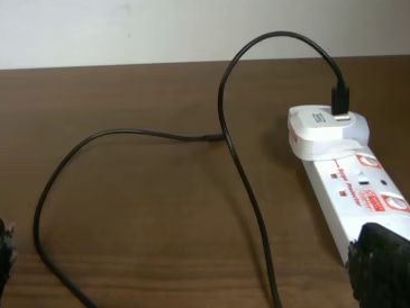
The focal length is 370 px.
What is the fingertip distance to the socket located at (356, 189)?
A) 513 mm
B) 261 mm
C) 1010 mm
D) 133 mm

B

